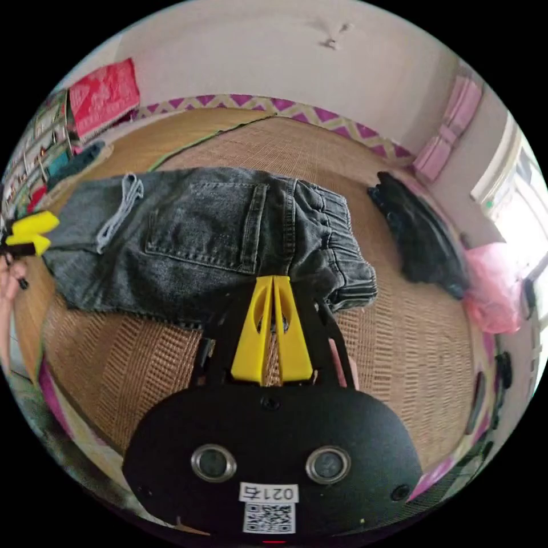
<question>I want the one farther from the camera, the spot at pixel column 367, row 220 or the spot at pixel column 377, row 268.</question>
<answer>the spot at pixel column 367, row 220</answer>
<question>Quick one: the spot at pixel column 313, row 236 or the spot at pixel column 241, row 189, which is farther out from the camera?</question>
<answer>the spot at pixel column 241, row 189</answer>
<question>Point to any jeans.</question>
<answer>column 205, row 228</answer>
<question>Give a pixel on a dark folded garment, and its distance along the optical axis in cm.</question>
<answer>column 419, row 240, 23.0 cm</answer>
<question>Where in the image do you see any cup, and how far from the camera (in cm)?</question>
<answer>I don't see any cup in this image.</answer>
